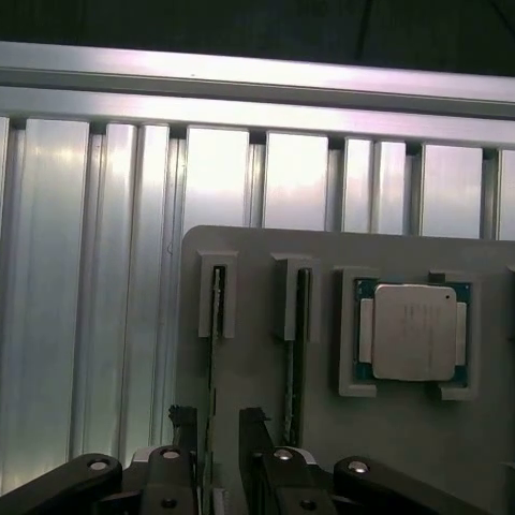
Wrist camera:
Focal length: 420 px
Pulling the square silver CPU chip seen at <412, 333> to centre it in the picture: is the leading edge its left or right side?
left
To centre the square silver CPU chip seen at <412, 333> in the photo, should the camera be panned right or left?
right
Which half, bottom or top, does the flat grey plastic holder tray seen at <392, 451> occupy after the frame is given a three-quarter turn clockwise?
top
